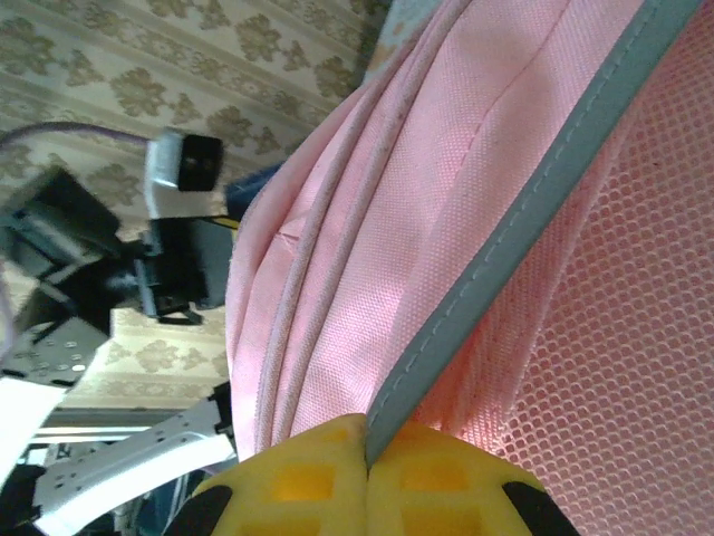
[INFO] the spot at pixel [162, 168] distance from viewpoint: 11.9 inches.
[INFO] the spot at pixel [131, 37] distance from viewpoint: 23.1 inches.
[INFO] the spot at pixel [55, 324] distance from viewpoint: 12.9 inches.
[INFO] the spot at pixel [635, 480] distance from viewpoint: 4.2 inches.
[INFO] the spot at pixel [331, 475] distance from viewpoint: 2.7 inches.
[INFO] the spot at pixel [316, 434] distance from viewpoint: 3.1 inches.
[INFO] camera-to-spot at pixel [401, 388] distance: 3.0 inches.
